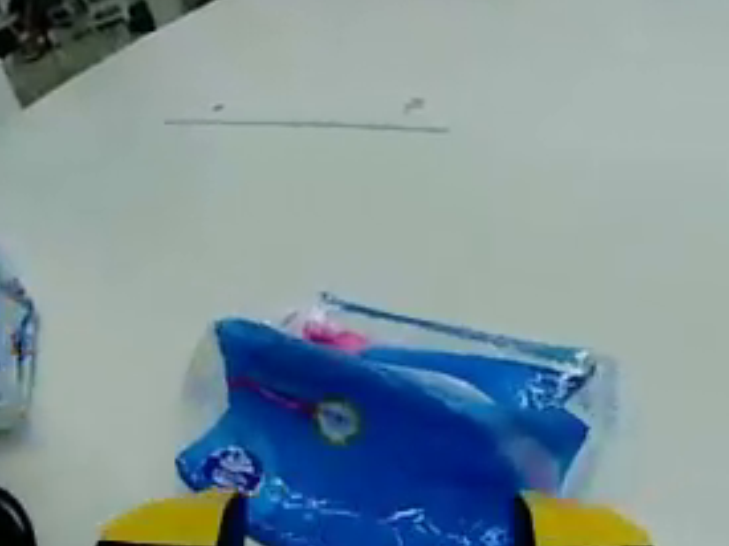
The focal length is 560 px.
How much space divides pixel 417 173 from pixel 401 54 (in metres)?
0.23

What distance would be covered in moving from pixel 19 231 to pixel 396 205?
32.1 centimetres

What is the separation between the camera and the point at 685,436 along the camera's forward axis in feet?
0.53

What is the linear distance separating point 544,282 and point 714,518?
0.414 feet

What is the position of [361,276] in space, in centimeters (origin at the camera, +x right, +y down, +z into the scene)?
(-0.1, 0.2, 26.4)

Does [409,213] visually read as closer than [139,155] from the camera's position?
Yes

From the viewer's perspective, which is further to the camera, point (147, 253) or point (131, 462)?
point (147, 253)

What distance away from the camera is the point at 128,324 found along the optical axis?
275 mm

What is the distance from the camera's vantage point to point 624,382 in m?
0.19

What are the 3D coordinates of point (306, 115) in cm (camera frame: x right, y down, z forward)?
(-4.7, -12.6, 43.2)

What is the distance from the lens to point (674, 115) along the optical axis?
32.1 cm

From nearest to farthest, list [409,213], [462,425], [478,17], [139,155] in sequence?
[462,425] → [409,213] → [139,155] → [478,17]

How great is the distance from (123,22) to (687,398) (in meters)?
4.98

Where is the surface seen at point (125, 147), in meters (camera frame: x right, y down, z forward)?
(-0.225, -0.117, 0.484)

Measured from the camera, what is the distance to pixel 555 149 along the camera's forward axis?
0.32 m

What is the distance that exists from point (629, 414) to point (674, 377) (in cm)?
2.5

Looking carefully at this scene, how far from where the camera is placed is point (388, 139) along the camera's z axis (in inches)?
14.56

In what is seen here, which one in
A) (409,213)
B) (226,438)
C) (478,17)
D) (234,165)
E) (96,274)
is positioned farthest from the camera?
(478,17)

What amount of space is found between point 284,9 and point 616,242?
72.9 cm

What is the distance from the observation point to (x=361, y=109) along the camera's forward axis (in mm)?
416

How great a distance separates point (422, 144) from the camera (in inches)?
13.94

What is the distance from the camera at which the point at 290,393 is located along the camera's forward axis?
0.19 meters

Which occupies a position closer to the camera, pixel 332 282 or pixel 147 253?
pixel 332 282
